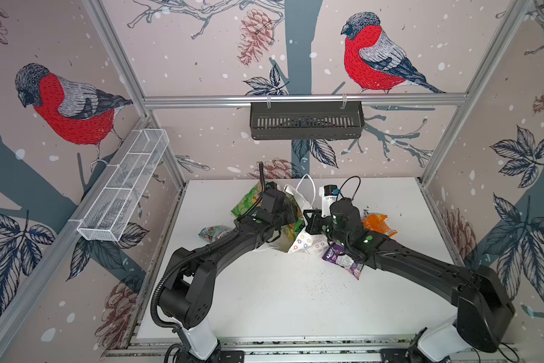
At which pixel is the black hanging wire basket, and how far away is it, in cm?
(268, 122), 94.8 cm
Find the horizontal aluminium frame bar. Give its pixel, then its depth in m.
(262, 99), 0.945 m
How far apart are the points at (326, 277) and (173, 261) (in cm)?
58.4
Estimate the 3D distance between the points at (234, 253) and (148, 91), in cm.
69.3
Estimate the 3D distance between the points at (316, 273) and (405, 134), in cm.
69.9
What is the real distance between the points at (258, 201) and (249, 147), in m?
0.495
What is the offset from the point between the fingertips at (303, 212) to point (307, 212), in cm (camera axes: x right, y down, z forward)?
1.3, -0.2, -2.7
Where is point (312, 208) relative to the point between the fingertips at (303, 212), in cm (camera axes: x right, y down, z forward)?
2.7, -1.4, -2.3
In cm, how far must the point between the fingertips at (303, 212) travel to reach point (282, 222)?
8.0
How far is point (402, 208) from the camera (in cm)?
112.2
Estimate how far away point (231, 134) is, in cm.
108.0
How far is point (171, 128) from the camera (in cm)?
104.9
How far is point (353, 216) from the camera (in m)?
0.600
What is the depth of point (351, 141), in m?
1.122
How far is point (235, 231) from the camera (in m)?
0.618
